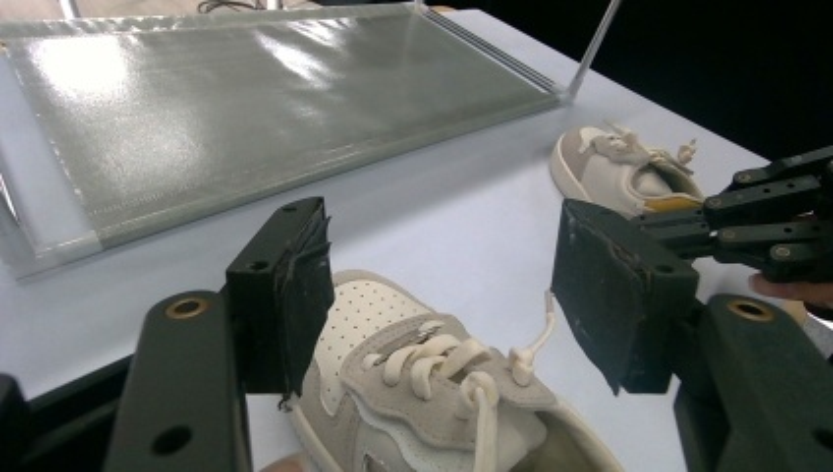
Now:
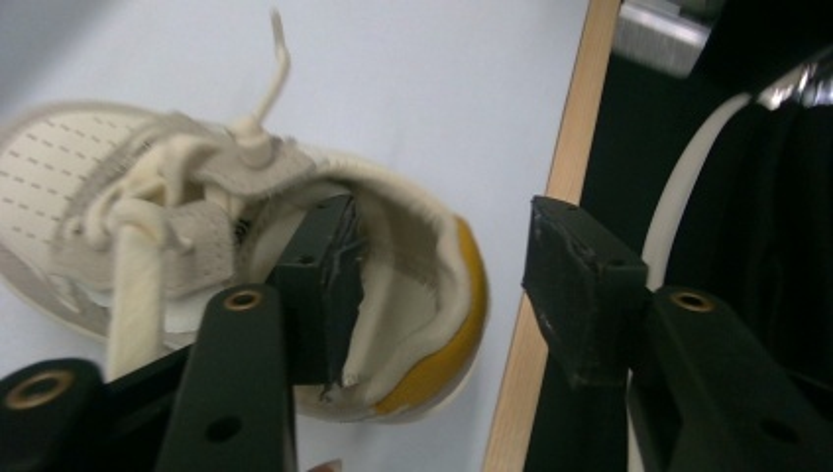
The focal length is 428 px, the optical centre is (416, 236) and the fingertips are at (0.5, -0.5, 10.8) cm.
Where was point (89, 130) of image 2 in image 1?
[389, 299]
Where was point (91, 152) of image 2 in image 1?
[386, 314]
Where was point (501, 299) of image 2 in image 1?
out of view
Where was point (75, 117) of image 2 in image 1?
[383, 287]
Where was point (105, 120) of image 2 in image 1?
[399, 298]
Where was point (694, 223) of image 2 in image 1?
out of view
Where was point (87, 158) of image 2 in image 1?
[383, 317]
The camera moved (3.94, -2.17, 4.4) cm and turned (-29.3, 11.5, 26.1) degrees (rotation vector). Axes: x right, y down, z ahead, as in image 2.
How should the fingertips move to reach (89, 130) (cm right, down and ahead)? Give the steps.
Match in image 1: (389, 299)
Lens distortion: small
Without the rotation = (389, 299) rotated by (29.3, -11.5, -26.1) degrees = (279, 106)
Disparity in x = 279 - 89 = 190 px
Pixels from centre = 279 - 416 = -137 px
Depth = (focal length * move right - pixels from centre * move ahead) / disparity = (428 * 3.94 - (-137) * 4.4) / 190 = (1686.32 - (-602.8)) / 190 = 2289.12 / 190 = 12.0 cm
Right of the camera ~ -9.3 cm
Down from the camera ~ -3.0 cm
Offset = (right, down, depth) - fingertips = (-9.3, -3.0, 12.0) - (0.5, -0.5, 10.8) = (-9.8, -2.5, 1.2) cm
Between the fingers? no
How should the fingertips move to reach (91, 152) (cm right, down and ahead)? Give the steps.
Match in image 1: (386, 314)
Lens distortion: small
Without the rotation = (386, 314) rotated by (29.3, -11.5, -26.1) degrees = (284, 122)
Disparity in x = 284 - 91 = 193 px
Pixels from centre = 284 - 416 = -132 px
Depth = (focal length * move right - pixels from centre * move ahead) / disparity = (428 * 3.94 - (-132) * 4.4) / 193 = (1686.32 - (-580.8)) / 193 = 2267.12 / 193 = 11.7 cm
Right of the camera = (x - centre x) * depth / focal length = (91 - 416) * 11.7 / 428 = -8.9 cm
Down from the camera = (y - centre y) * depth / focal length = (152 - 236) * 11.7 / 428 = -2.3 cm
Offset = (right, down, depth) - fingertips = (-8.9, -2.3, 11.7) - (0.5, -0.5, 10.8) = (-9.4, -1.8, 0.9) cm
Between the fingers? no
